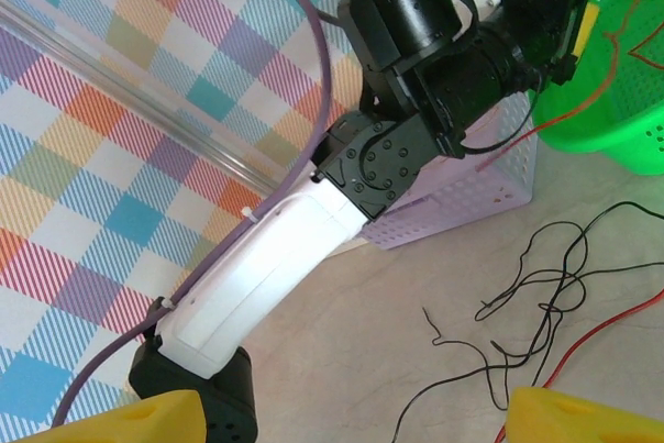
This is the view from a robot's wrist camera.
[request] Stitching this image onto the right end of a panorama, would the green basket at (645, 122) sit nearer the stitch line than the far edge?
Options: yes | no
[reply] no
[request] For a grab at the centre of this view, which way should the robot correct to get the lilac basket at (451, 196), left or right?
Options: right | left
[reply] right
